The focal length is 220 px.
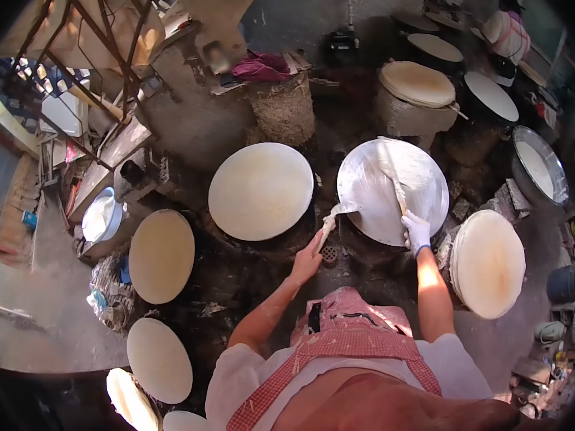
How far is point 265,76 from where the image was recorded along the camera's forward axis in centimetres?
68.5

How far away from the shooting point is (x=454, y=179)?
3.876 ft

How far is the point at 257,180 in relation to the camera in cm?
78.1

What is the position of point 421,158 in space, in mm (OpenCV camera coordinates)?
(478, -204, 668)

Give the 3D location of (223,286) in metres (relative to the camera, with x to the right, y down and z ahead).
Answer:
(-0.312, 0.345, 1.000)

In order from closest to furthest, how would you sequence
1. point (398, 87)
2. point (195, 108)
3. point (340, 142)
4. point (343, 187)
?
1. point (343, 187)
2. point (398, 87)
3. point (195, 108)
4. point (340, 142)

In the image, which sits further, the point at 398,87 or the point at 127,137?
the point at 127,137

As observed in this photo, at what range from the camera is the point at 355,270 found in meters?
1.354

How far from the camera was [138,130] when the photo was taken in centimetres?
102.3

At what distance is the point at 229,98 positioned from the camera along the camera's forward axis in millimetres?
1020

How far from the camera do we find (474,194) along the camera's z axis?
1.173 m

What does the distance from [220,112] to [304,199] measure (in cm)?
74.7

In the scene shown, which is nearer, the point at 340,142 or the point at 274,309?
the point at 274,309

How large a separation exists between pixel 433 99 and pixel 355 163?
536 mm

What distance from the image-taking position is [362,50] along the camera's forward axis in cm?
132.2

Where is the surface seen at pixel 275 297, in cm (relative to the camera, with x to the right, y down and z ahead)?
(-2.7, 18.8, 48.2)

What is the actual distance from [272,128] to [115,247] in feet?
4.291

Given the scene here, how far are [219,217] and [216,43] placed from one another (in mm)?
769

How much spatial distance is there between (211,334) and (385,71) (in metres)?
1.507

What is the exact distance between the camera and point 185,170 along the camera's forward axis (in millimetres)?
1241

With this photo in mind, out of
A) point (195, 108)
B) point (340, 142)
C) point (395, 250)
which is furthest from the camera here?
point (340, 142)

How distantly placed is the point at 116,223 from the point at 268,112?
107.0 centimetres
